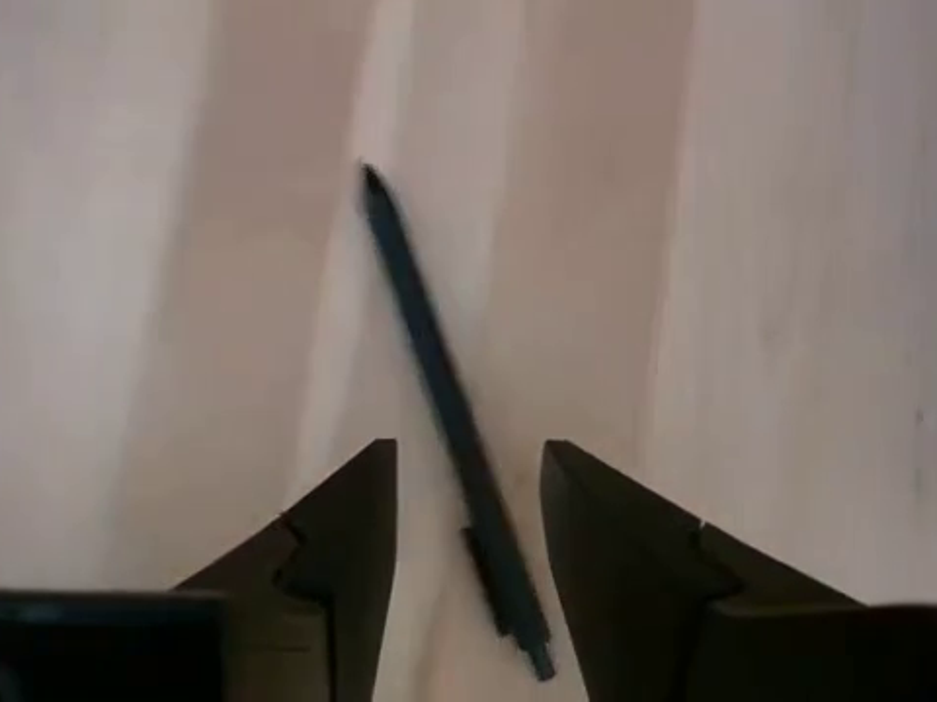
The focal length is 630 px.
Q1. Moving forward 3.4cm along where it's aimed, does the hand stay short of the black pen at (444, 398)? Yes or no?
A1. yes

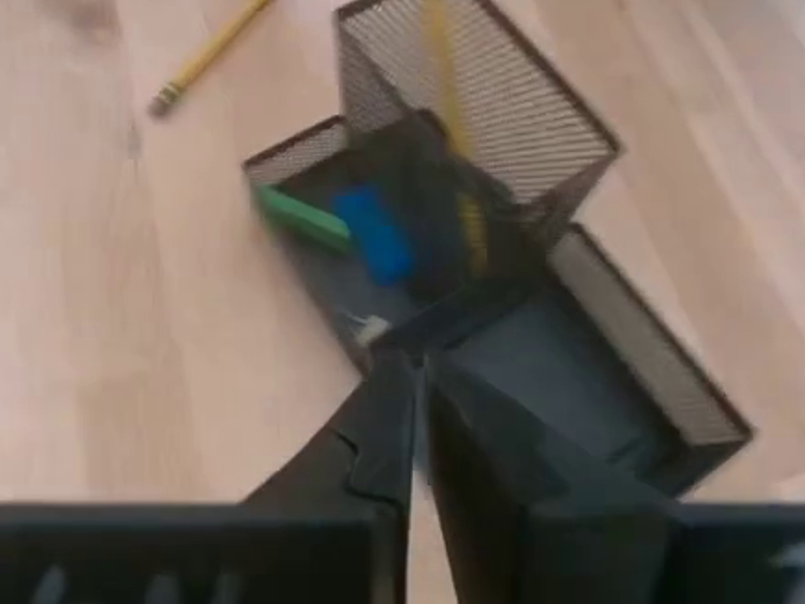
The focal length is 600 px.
Q2. Moving forward 6cm along where it's aimed, does the hand stay short of the organizer at (446, 82)? Yes or no?
A2. yes

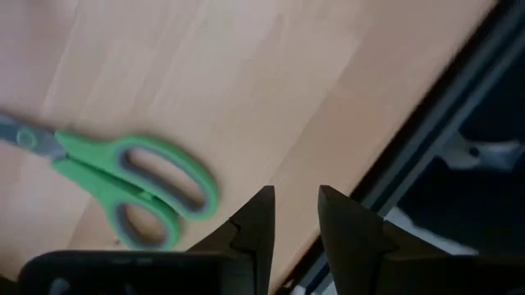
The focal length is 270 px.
Q3. Moving forward 10cm along where it's aimed, does the hand stay short of the scissors at (123, 184)? Yes or no?
A3. no

